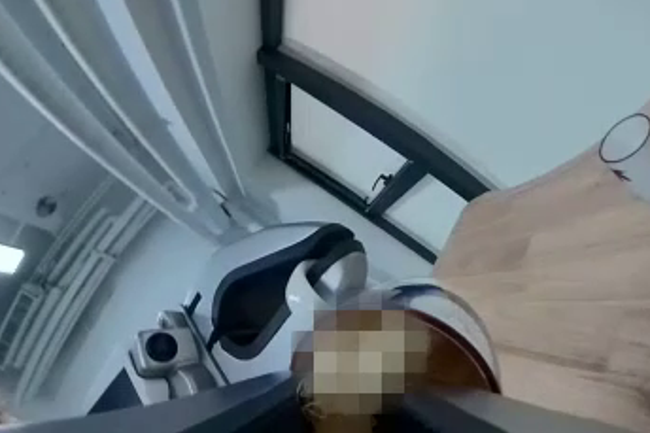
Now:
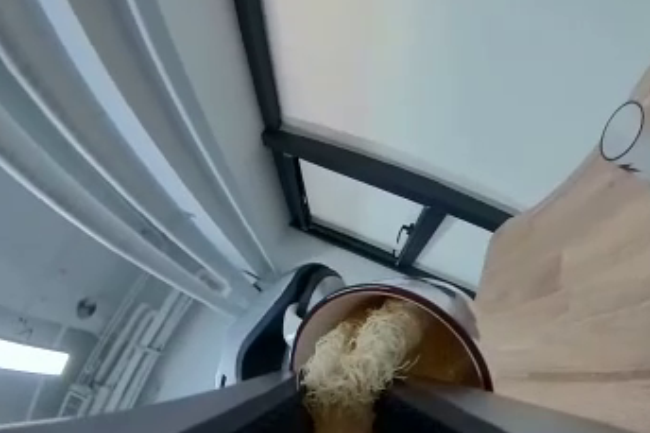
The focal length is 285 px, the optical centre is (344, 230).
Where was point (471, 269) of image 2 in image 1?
[438, 231]
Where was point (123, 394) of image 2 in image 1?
[74, 296]
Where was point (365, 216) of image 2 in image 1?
[346, 156]
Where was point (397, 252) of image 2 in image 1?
[370, 199]
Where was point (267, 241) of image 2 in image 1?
[241, 162]
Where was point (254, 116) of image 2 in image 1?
[253, 31]
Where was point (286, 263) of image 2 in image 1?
[257, 190]
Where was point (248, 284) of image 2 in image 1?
[215, 203]
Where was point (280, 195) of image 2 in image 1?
[264, 118]
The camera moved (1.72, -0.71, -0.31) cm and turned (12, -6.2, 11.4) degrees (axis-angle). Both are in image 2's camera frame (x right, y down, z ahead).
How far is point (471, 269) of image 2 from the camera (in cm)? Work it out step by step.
In image 1: (438, 231)
Lens distortion: small
Without the rotation = (438, 231) rotated by (-12, 6.2, -11.4) degrees = (480, 269)
Disparity in x = 480 - 471 = 9 px, too small to triangulate
Estimated depth: about 160.4 cm
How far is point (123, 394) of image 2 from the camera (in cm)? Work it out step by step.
In image 1: (74, 296)
Lens distortion: too large to triangulate
Estimated depth: about 210.9 cm
